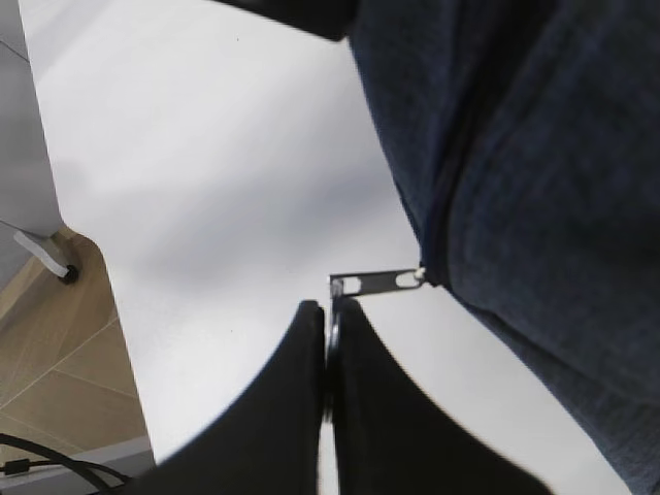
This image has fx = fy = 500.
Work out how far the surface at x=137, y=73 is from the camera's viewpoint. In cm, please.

~38.5cm

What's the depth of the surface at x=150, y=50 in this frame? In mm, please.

~390mm

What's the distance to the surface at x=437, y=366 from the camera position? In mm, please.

~208mm

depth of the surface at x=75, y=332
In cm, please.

~132.8cm

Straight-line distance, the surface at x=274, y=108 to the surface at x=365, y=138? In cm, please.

~7.0cm

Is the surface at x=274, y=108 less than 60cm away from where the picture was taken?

yes

